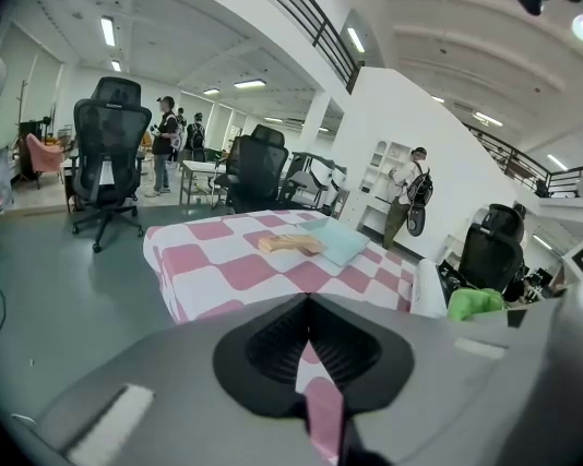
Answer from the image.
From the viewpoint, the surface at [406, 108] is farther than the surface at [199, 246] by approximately 1.89 metres.
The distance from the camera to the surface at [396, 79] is 2.10 metres.
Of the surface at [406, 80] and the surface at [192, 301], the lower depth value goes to the surface at [192, 301].
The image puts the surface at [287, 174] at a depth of 2.56 metres.
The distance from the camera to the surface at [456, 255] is 2.06 metres.
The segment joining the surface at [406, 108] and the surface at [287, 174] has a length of 2.72 metres.
